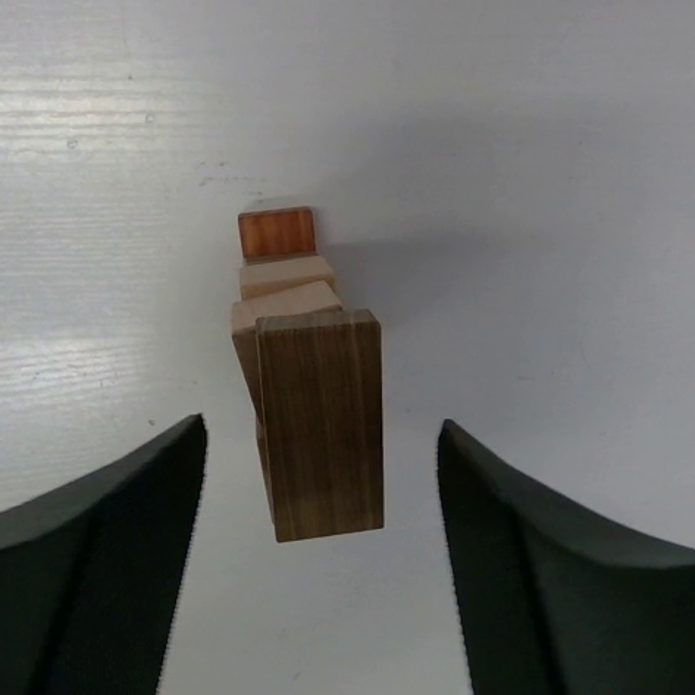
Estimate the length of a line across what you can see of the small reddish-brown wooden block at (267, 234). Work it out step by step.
Actual size ~ 2.9 cm
Edges: (241, 237), (313, 230)
Apparent size = sqrt((313 - 241)**2 + (237 - 230)**2) = 72 px
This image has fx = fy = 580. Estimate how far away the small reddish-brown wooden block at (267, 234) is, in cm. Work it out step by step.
Distance from the camera = focal length * actual size / apparent size = 580 * 2.9 / 72 = 23.4 cm
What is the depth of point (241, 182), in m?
0.235
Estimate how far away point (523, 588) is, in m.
0.077
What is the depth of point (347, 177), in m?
0.240
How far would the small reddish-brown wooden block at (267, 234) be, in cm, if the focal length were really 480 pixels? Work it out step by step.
Distance from the camera = focal length * actual size / apparent size = 480 * 2.9 / 72 = 19.3 cm
